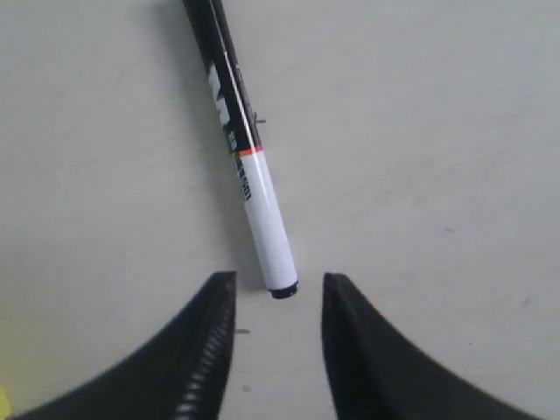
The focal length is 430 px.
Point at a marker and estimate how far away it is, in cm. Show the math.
Position in the image: (206, 15)
Opposite edges: (229, 150), (260, 141)
Span in pixels = √((260 − 229)² + (150 − 141)²) = 32 px
True span ≈ 1.4 cm
Distance = focal length × true span / span in pixels = 430 × 1.4 / 32 = 18.8 cm
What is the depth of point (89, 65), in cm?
19.8
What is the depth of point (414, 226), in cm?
20.4
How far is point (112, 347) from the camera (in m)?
0.224
